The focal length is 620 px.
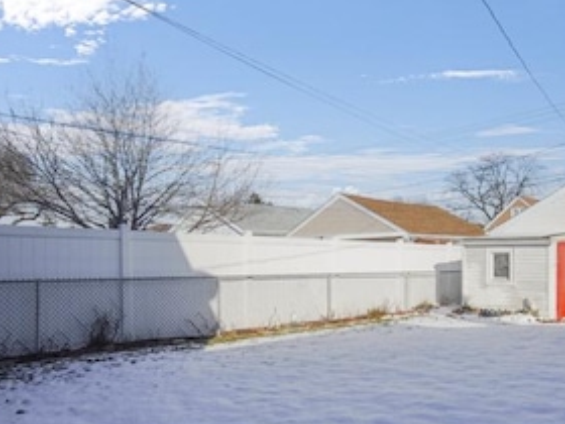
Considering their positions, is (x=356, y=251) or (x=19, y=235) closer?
(x=19, y=235)

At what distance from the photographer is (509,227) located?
18.3 metres

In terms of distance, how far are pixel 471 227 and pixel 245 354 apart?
86.3ft

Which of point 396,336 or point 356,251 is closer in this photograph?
point 396,336

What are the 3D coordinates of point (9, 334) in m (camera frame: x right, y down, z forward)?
(-4.26, 1.97, 10.33)

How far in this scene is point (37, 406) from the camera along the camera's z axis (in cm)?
690

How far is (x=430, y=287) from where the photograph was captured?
1921cm

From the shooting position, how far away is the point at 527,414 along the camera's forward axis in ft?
19.0

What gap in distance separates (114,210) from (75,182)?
3.90 ft

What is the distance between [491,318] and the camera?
53.0 ft

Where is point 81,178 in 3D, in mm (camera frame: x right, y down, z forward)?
(-5162, -802, 17251)

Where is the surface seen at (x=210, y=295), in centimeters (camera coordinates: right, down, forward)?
(-144, 177, 1309)

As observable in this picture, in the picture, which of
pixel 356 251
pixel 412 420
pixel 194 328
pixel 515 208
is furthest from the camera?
pixel 515 208

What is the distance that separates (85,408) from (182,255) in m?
6.14

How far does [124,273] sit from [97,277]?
52 cm

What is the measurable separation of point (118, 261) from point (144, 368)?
3209mm

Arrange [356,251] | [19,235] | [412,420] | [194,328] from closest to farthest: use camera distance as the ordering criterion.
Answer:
[412,420] < [19,235] < [194,328] < [356,251]

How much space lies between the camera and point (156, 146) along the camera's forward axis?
17.5m

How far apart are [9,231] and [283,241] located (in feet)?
19.5

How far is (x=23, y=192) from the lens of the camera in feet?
60.8

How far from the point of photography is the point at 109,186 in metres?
17.2

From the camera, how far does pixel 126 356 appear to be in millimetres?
10370

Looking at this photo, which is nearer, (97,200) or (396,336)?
(396,336)
